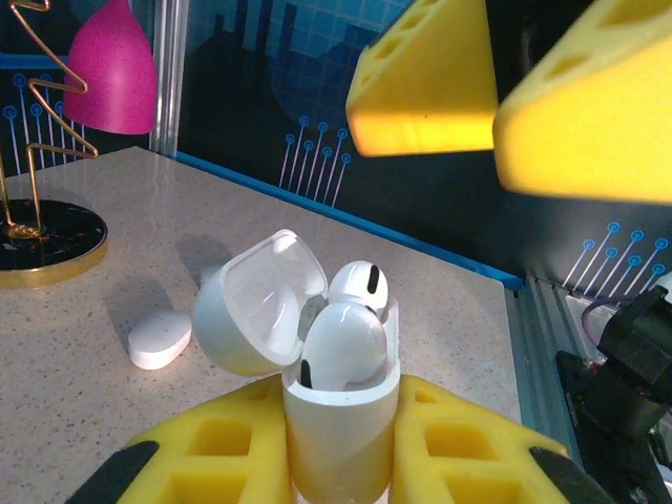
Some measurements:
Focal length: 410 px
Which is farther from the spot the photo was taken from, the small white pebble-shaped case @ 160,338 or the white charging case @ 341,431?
the small white pebble-shaped case
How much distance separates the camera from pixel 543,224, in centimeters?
around 66.4cm
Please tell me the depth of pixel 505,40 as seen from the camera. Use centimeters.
around 12.7cm
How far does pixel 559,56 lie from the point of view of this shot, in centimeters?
around 6.9cm
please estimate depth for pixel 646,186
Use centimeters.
around 6.6cm
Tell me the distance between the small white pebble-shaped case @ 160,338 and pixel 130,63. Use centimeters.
around 25.7cm
